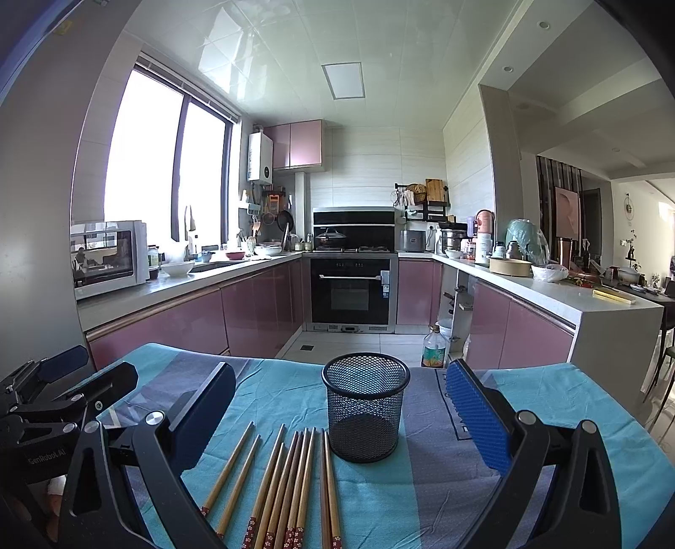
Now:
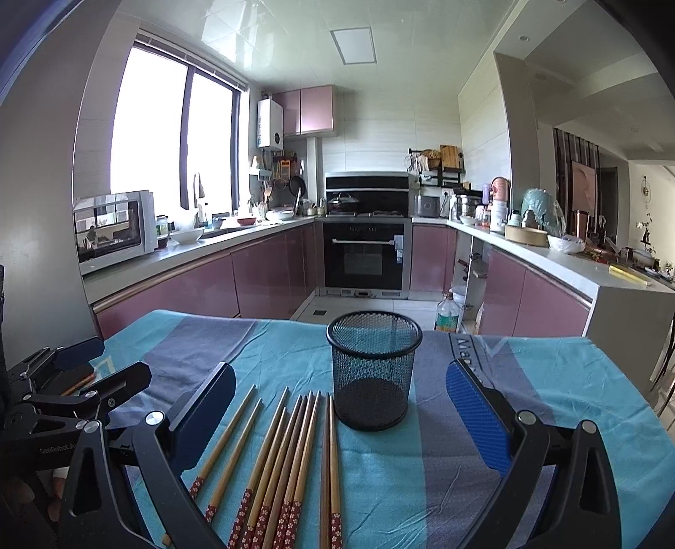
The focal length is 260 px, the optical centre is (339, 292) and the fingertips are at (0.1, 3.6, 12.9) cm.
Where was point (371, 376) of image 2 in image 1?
[363, 413]
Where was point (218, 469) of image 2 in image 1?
[222, 501]
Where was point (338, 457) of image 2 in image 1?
[336, 487]
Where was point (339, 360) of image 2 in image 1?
[334, 399]
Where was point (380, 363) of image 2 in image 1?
[372, 401]
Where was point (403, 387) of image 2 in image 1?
[394, 422]
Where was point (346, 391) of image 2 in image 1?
[340, 427]
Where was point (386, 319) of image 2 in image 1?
[376, 360]
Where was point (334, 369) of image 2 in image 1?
[329, 407]
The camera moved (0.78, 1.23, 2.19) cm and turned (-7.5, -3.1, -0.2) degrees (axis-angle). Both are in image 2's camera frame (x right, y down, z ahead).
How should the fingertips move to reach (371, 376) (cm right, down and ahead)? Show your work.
Match in image 1: (363, 413)
Lens distortion: small
Without the rotation = (363, 413) rotated by (7.5, 3.1, 0.2) degrees = (375, 374)
Parallax in x = 375 − 371 = 4 px, too small to triangulate
Estimated depth ≈ 21.0 cm
Right of the camera ≈ 2.7 cm
Down from the camera ≈ 7.1 cm
Offset = (right, down, depth) − fingertips = (2.7, 7.1, 21.0) − (0.1, 3.6, 12.9) = (2.6, 3.5, 8.1) cm
Between the fingers? no
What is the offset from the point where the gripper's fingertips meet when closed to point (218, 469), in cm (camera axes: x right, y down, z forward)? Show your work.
Match in image 1: (222, 501)
Lens distortion: too large to triangulate
Estimated depth ≈ 17.6 cm
Right of the camera ≈ -11.0 cm
Down from the camera ≈ 16.1 cm
Offset = (right, down, depth) − fingertips = (-11.0, 16.1, 17.6) − (0.1, 3.6, 12.9) = (-11.1, 12.5, 4.7) cm
Between the fingers? no
